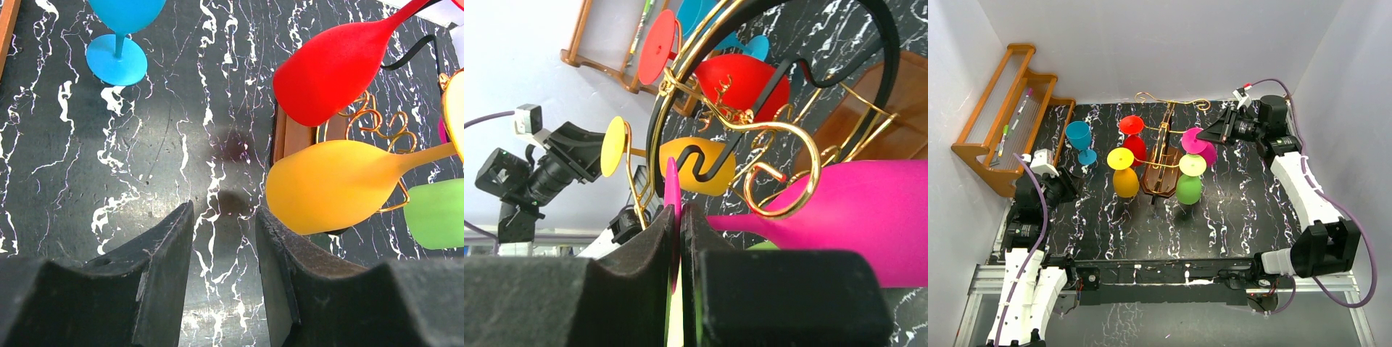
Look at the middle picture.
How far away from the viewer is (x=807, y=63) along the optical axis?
24.0 cm

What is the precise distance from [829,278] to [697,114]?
69.8 centimetres

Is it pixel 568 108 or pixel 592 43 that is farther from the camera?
pixel 568 108

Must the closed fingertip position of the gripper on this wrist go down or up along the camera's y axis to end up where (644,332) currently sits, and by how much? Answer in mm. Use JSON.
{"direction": "down", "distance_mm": 22}

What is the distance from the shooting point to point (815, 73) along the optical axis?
445 millimetres

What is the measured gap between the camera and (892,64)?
0.899 ft

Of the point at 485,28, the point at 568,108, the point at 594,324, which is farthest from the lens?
the point at 568,108

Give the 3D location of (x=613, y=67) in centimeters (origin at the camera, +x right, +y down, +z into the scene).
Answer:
(-22.0, -28.7, 74.9)

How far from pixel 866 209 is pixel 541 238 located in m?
0.945

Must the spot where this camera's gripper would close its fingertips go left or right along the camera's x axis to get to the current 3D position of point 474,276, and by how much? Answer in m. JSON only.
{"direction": "left", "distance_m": 0.017}

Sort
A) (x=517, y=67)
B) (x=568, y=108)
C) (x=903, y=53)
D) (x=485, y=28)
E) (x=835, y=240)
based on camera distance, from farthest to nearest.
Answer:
(x=568, y=108), (x=517, y=67), (x=485, y=28), (x=903, y=53), (x=835, y=240)

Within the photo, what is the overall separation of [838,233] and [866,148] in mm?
252

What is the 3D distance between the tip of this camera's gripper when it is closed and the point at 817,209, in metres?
0.075

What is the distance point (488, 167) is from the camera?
1.437ft

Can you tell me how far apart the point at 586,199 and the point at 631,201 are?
0.480 feet

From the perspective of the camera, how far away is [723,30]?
19.2 cm

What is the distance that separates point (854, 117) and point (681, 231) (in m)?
0.343

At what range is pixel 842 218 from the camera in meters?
0.150

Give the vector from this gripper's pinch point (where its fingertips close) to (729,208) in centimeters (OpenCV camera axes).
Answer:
(7.2, 4.7, 41.4)

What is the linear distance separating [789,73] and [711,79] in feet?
0.793

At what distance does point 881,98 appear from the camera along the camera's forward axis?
31.1 cm

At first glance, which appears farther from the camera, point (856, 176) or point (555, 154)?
point (555, 154)

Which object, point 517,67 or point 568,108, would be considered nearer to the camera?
point 517,67

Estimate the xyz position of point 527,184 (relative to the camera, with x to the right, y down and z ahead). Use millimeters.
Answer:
(-285, 13, 479)

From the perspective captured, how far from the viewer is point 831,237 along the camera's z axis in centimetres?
15.0

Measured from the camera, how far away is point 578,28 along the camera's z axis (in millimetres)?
652

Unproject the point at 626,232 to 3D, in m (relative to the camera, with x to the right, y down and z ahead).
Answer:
(-0.152, 0.124, 0.621)
